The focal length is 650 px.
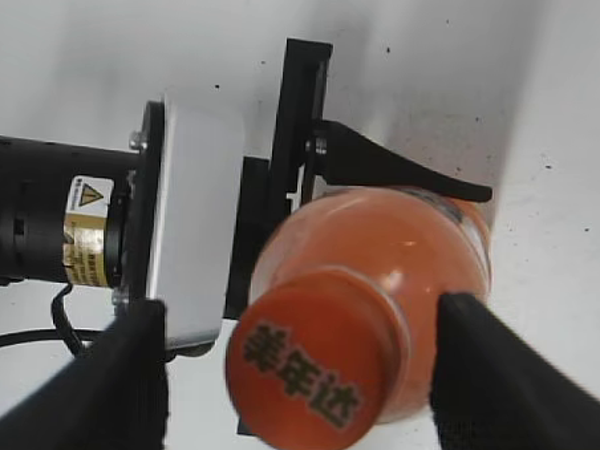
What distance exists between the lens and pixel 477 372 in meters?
0.094

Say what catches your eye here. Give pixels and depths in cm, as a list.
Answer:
- cap (313,367): 10.5 cm

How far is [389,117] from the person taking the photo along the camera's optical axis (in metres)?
0.338

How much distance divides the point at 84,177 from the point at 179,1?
0.164 m

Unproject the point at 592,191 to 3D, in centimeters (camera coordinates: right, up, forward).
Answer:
(14.1, 1.6, 31.4)

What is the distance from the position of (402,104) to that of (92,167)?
165 millimetres

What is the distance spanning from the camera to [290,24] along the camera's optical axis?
1.135 feet

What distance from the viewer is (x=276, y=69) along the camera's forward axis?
35.2 cm

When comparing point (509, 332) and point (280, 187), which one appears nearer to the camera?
point (509, 332)

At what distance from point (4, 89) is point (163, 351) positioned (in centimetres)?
34.7

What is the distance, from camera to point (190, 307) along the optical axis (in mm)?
176

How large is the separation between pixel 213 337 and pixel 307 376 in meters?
0.081

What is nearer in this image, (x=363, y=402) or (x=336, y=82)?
(x=363, y=402)

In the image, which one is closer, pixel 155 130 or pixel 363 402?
pixel 363 402

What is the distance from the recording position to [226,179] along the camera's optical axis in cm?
17.5

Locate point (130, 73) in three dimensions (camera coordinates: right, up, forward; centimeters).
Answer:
(-9.8, 8.8, 37.8)

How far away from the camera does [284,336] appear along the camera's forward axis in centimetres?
10.7

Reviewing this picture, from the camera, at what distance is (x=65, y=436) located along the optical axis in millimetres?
77
